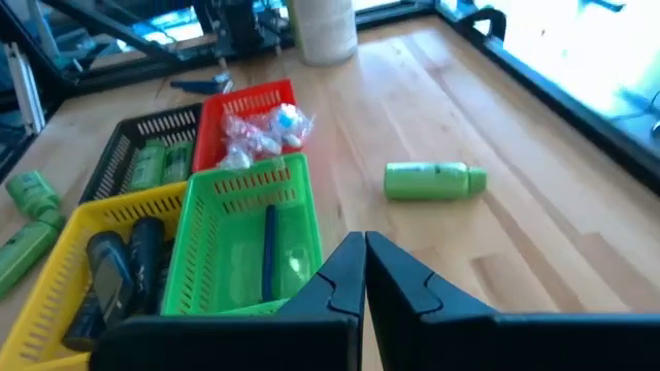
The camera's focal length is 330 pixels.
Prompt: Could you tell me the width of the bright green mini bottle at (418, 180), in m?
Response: 0.035 metres

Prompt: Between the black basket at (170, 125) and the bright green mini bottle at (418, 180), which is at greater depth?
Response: the black basket

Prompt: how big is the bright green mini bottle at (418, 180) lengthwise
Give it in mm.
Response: 96 millimetres

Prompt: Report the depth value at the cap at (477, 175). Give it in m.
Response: 0.317 metres

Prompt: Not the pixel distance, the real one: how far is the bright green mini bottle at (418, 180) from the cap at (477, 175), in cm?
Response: 5.6 centimetres

